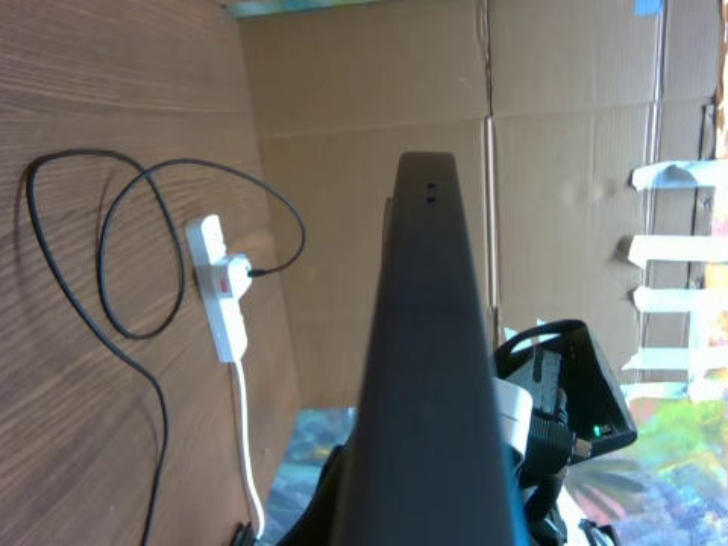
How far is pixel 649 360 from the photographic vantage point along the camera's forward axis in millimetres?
1018

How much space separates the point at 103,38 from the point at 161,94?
0.352 feet

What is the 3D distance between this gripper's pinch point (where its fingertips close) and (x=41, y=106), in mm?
434

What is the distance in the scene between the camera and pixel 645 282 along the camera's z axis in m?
0.966

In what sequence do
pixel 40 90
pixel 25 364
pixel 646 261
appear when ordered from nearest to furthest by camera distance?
pixel 25 364
pixel 40 90
pixel 646 261

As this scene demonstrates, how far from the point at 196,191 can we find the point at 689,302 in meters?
0.957

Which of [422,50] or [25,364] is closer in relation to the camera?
[25,364]

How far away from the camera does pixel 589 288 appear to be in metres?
0.977

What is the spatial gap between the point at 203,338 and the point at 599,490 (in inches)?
39.57

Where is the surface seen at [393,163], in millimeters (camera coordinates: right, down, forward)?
(57, -208, 932)

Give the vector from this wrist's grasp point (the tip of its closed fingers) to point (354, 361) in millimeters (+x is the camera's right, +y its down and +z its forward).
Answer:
(-24, 157, 971)

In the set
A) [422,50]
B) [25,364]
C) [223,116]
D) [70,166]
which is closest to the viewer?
[25,364]

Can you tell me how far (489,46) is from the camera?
33.83 inches

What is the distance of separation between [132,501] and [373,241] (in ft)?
2.047

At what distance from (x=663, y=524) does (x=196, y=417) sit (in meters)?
1.165

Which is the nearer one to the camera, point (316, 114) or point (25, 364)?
point (25, 364)

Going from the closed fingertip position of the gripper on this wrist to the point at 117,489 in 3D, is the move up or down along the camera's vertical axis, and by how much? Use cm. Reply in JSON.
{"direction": "down", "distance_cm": 16.2}

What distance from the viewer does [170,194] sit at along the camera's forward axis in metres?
0.595

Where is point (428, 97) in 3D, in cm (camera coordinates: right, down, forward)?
(11.8, -31.9, 89.2)

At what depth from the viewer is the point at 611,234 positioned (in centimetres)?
94.1

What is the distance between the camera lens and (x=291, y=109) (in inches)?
36.36

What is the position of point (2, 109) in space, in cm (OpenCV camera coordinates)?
(-26.0, -11.7, 36.5)

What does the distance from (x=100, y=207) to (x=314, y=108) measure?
0.536 m

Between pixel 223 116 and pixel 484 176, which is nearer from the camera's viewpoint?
pixel 223 116

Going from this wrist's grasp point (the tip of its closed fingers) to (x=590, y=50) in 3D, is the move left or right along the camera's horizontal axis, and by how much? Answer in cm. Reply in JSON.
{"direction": "right", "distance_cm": 39.8}

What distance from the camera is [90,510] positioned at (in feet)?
1.367

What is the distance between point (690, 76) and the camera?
845 millimetres
